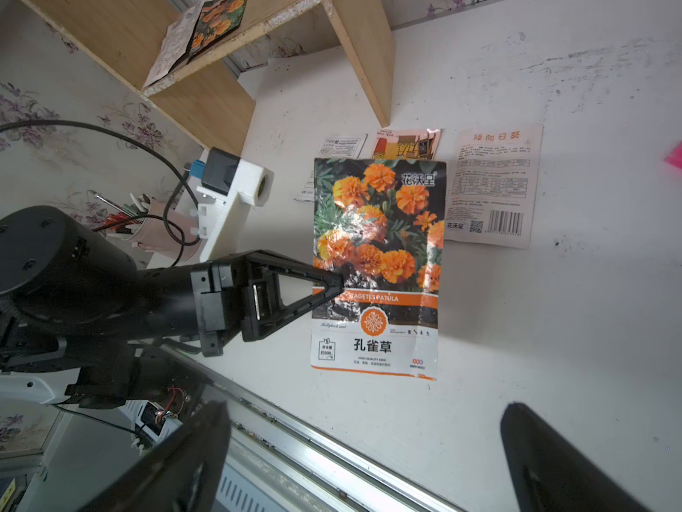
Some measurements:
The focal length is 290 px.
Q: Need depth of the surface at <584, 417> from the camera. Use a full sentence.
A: In camera coordinates, the surface at <584, 417> has a depth of 10.0 inches.
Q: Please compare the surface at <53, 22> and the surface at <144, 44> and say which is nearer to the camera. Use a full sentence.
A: Of the surface at <53, 22> and the surface at <144, 44>, the camera is closer to the surface at <53, 22>.
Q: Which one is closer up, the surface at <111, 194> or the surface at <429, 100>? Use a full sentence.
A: When the surface at <111, 194> and the surface at <429, 100> are compared by distance to the camera, the closer is the surface at <429, 100>.
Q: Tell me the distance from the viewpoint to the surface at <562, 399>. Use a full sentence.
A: As far as I can tell, the surface at <562, 399> is 10.5 inches from the camera.
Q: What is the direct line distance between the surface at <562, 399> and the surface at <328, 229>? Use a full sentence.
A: The estimated distance from the surface at <328, 229> to the surface at <562, 399> is 10.7 inches.
